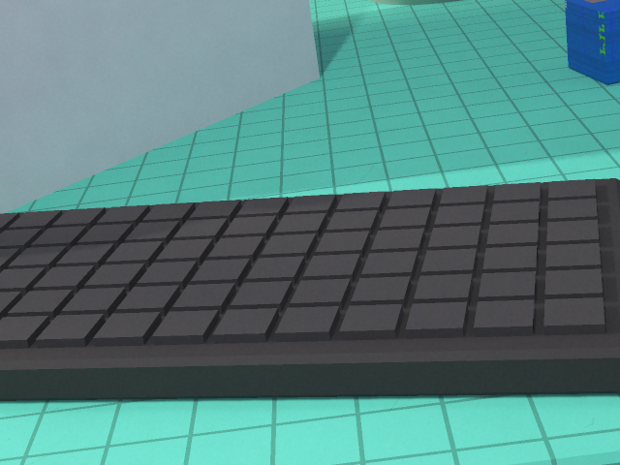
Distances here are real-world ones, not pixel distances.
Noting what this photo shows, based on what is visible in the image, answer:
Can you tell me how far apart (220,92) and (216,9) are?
4.4cm

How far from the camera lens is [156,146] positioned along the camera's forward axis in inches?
22.38

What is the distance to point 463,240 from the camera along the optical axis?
36.0 cm

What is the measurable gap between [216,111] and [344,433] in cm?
33.0

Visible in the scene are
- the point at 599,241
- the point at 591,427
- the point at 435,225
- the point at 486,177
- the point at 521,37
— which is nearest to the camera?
the point at 591,427

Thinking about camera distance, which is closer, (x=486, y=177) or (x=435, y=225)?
(x=435, y=225)

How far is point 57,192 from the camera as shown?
523 mm

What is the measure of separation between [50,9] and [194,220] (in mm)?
157

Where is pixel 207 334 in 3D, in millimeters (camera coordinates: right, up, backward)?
(-30, -30, -327)

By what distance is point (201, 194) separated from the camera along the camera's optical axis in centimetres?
49.2

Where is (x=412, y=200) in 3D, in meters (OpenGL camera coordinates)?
(0.037, 0.012, -0.401)

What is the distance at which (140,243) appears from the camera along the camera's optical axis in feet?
1.307

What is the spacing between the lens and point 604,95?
54.4cm

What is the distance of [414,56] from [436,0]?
0.507ft

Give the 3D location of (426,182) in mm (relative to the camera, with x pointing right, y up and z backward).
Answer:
(49, 21, -465)

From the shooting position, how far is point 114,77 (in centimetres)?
54.2

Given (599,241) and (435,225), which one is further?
(435,225)

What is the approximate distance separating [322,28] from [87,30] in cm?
29.1

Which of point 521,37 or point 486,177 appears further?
point 521,37

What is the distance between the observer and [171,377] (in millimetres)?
320

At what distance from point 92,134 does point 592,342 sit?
0.313m

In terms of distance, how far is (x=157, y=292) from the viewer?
0.356 m

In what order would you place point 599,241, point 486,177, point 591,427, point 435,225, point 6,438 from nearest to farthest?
point 591,427
point 6,438
point 599,241
point 435,225
point 486,177
